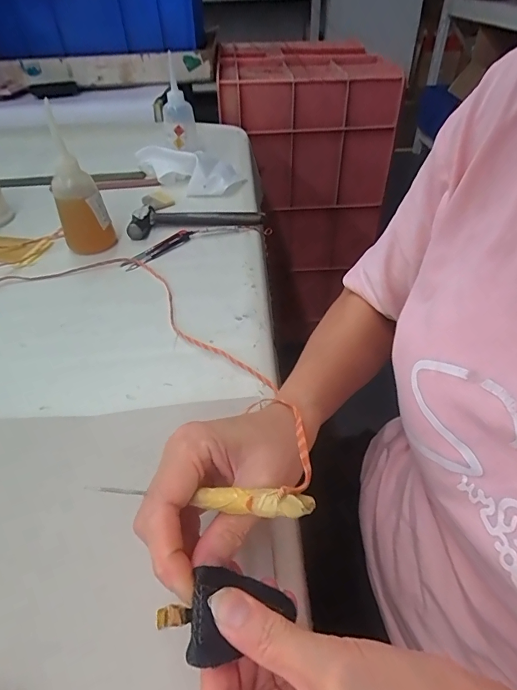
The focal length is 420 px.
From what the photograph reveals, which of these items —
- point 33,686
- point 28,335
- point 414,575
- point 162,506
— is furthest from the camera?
point 28,335

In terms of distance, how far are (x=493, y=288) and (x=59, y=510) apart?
0.320 m

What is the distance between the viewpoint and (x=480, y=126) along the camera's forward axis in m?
0.246

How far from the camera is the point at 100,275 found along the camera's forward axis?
21.24 inches

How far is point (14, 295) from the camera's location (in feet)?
1.680

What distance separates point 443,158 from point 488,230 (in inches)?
2.71

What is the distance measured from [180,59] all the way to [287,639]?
1286 millimetres

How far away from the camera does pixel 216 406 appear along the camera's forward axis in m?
0.355

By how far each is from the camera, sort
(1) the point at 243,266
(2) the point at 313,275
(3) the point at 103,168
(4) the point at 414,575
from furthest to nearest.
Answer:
(2) the point at 313,275
(3) the point at 103,168
(1) the point at 243,266
(4) the point at 414,575

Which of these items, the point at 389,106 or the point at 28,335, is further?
the point at 389,106

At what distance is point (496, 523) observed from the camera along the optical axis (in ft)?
0.768

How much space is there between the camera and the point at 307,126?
43.14 inches

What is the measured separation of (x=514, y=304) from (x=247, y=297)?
30.0cm

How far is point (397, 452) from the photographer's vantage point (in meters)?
0.419

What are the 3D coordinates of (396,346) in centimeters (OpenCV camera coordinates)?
(9.9, 0.1, 30.4)

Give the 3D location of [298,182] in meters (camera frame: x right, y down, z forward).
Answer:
(0.111, -0.454, 1.176)

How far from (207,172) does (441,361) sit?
1.948 feet

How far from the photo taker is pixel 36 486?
0.316m

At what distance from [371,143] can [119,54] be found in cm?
71.5

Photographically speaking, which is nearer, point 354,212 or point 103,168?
point 103,168

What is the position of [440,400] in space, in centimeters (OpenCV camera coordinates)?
(10.9, 3.4, 25.3)

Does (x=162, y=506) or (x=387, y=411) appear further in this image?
(x=387, y=411)

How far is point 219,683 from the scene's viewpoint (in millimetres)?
178
